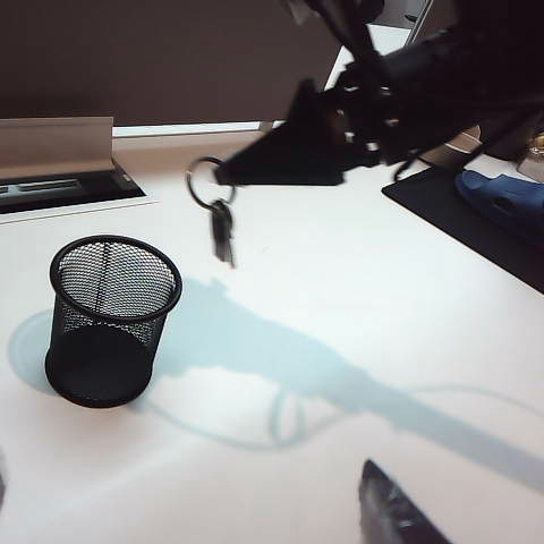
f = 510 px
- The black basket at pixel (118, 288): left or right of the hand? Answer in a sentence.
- The side of the gripper that the black basket is on is the left.
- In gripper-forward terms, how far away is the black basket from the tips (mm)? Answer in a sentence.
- Along the gripper's pointing direction, the black basket lies ahead of the fingertips by 285 millimeters.
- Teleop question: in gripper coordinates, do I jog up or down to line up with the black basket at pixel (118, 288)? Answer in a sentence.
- For pointing at the black basket at pixel (118, 288), the required vertical shift in the end effector's frame is down.
